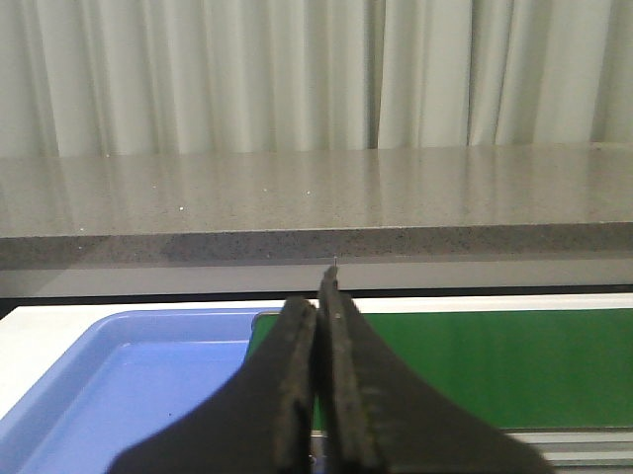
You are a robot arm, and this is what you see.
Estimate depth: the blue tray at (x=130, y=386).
18.4 inches
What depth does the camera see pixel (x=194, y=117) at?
46.9 inches
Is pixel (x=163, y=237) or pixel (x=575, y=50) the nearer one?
Pixel (x=163, y=237)
